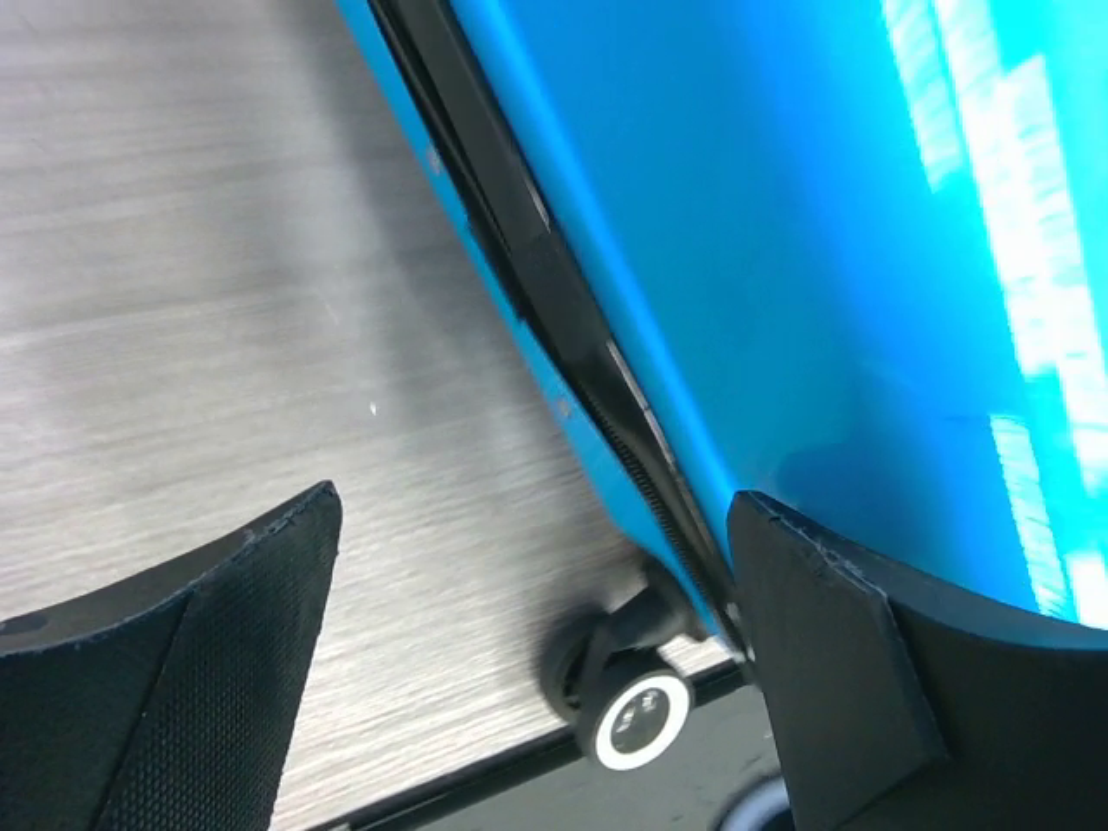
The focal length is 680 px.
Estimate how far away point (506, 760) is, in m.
0.326
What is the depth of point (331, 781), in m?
0.293
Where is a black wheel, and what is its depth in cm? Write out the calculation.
Pixel: (632, 714)
Edges: (588, 756), (675, 669)
Apparent size = sqrt((675 - 588)^2 + (756 - 669)^2) = 123 px
Real size: about 5.1 cm
Distance = focal length * real size / apparent size = 680 * 5.1 / 123 = 28.2 cm
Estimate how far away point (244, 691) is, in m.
0.099
